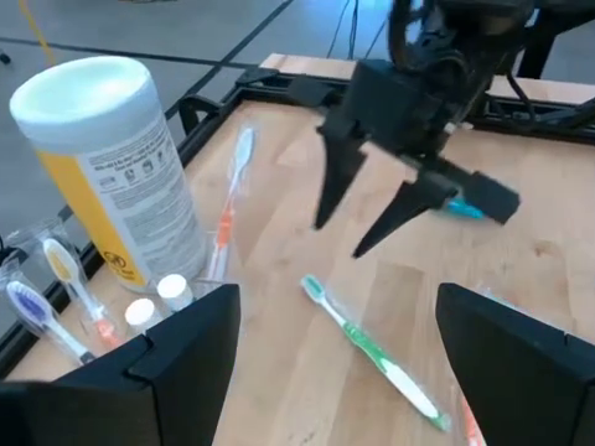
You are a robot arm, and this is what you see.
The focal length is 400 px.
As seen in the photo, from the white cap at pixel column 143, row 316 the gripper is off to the right.
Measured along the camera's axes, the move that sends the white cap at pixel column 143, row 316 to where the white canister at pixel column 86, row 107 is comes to 1.4 inches to the left, 6.0 inches up and 0.5 inches back.
